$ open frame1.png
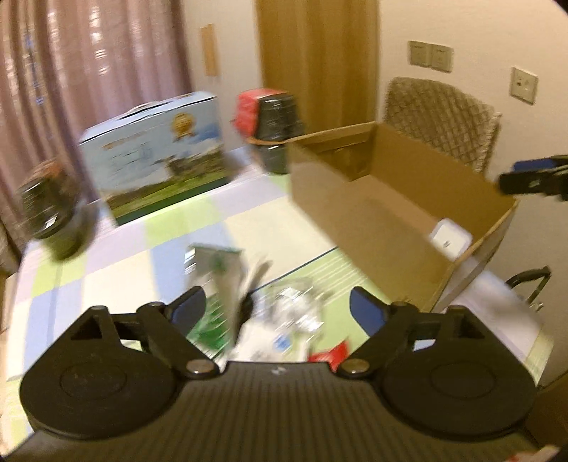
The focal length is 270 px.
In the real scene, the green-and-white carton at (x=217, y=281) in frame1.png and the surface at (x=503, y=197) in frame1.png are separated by 42.2cm, point to point.
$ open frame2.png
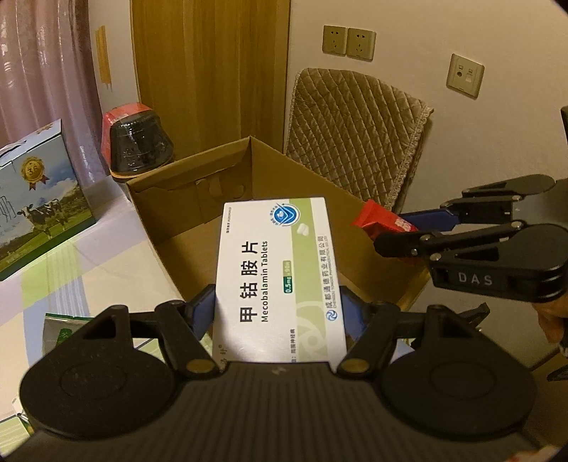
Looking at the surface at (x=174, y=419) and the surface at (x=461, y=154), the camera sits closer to the surface at (x=174, y=419).
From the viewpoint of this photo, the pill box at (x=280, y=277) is 14.8cm away.
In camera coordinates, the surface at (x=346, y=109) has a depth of 62.7cm.
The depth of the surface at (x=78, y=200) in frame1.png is 41.8cm.
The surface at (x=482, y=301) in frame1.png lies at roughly 29.7cm from the camera.
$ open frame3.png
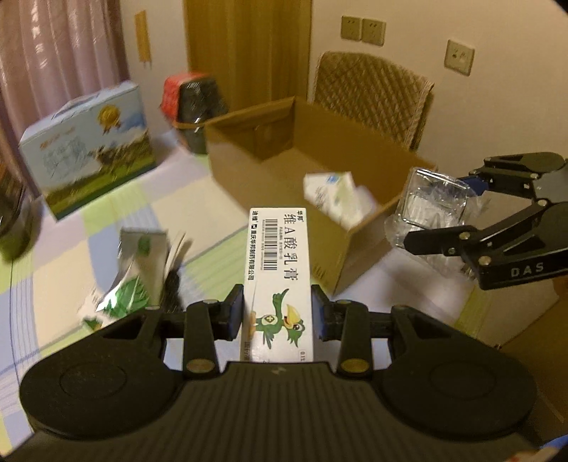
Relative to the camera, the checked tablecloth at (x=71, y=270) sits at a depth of 34.1cm.
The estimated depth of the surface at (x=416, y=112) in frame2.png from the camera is 51.1cm.
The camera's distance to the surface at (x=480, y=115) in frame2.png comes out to 44.2cm.
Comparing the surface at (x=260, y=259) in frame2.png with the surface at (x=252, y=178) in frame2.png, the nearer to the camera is the surface at (x=260, y=259) in frame2.png.
